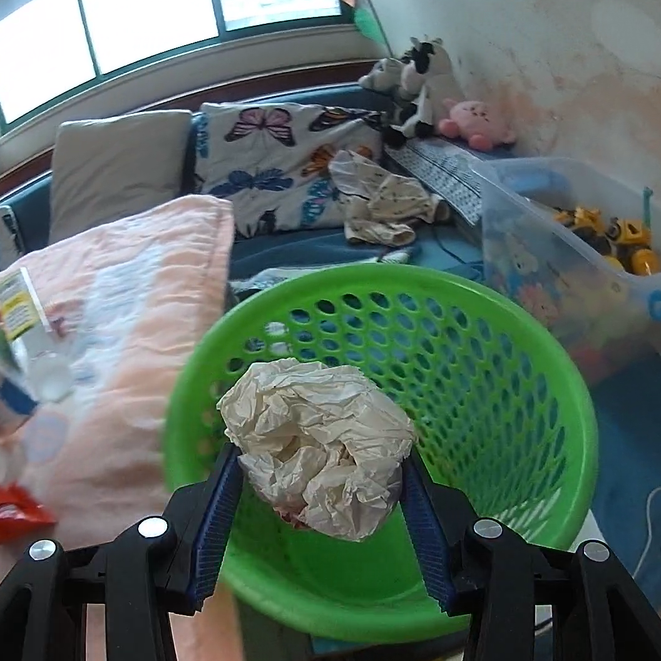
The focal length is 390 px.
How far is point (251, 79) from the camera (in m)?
1.239
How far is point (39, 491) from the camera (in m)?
0.211
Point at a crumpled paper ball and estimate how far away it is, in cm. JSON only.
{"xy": [321, 437], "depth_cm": 10.6}
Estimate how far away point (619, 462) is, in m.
0.430
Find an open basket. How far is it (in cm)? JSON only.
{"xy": [521, 390], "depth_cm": 27.0}
